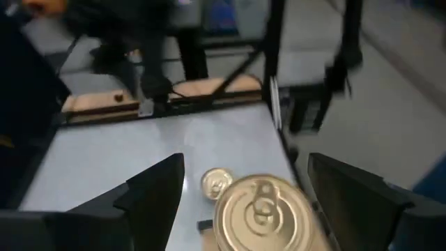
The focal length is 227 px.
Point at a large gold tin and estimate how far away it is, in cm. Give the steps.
Pixel: (265, 212)
Endpoints: (214, 212), (313, 212)
Apparent size = 313 - 214 = 99 px
True size ~ 8.4 cm
Depth = focal length * true size / apparent size = 227 * 8.4 / 99 = 19.3 cm
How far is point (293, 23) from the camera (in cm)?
291.1
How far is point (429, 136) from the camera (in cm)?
164.2
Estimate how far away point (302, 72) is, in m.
2.222
